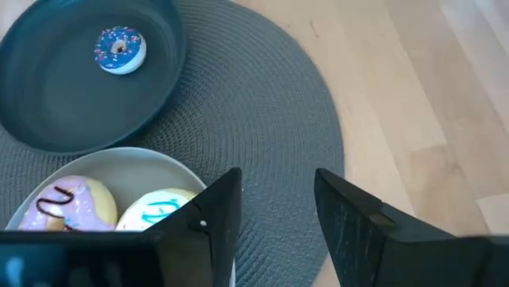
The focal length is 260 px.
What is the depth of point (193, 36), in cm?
27.5
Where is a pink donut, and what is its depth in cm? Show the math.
Position in the image: (67, 200)
Edge pixels: (31, 203), (114, 203)
Size in pixels = 114 - 31 = 83 px
Physical size ≈ 6.5 cm
Distance = focal length × physical size / size in pixels = 260 × 6.5 / 83 = 20.4 cm
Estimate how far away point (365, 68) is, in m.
0.245
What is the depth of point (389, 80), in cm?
23.9
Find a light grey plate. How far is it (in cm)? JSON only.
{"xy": [135, 171], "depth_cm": 23.3}
